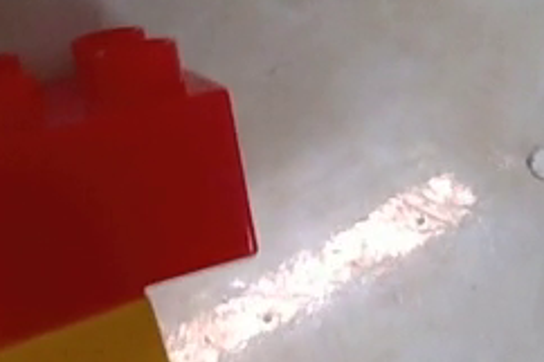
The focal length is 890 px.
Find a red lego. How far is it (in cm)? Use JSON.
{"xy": [88, 187], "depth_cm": 9.1}
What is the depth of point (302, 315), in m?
0.140
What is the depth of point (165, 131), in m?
0.092
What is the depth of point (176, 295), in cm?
13.2
